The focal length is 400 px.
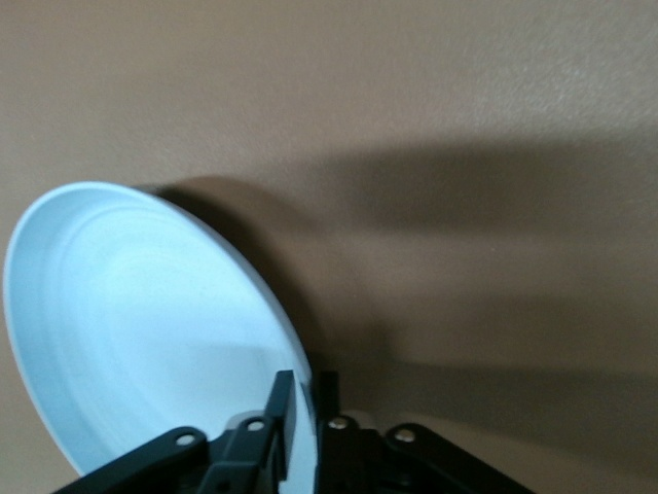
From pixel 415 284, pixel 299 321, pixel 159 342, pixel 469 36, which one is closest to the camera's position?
pixel 469 36

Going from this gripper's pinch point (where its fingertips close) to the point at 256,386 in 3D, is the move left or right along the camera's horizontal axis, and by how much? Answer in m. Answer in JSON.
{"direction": "left", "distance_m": 0.026}

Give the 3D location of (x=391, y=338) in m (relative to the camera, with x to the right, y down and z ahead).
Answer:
(0.024, 0.036, 0.161)

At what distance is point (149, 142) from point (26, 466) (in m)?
0.31

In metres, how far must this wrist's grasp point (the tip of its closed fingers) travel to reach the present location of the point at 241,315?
0.05

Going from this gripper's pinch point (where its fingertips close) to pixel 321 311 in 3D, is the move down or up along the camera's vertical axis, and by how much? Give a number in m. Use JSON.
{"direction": "up", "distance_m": 0.033}

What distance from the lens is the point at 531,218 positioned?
0.13 m

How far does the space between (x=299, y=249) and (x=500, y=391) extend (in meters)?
0.10

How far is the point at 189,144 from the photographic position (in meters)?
0.18

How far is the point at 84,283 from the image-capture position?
0.719 ft

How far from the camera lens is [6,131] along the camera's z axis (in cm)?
24.1

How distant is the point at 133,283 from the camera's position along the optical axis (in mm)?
209

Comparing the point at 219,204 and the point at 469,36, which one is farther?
the point at 219,204

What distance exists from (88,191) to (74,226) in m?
0.03

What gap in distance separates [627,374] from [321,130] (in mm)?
134

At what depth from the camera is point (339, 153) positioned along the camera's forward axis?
15.2cm

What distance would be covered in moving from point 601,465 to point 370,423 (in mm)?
85

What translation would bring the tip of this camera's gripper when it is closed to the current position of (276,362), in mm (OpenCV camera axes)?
(-15, -7, 18)

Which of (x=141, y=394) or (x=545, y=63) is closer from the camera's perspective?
(x=545, y=63)

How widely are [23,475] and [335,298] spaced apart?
1.162ft

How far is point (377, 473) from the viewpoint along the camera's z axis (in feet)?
0.35

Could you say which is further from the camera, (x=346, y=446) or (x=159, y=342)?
(x=159, y=342)

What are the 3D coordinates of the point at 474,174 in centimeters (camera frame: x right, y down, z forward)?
(4.8, -2.5, 13.3)

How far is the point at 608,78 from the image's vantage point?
111 millimetres

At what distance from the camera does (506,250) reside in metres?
0.13

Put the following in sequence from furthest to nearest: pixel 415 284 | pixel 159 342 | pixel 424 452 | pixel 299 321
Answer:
1. pixel 159 342
2. pixel 299 321
3. pixel 415 284
4. pixel 424 452

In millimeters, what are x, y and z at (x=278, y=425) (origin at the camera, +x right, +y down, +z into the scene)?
(-17, 55, 123)
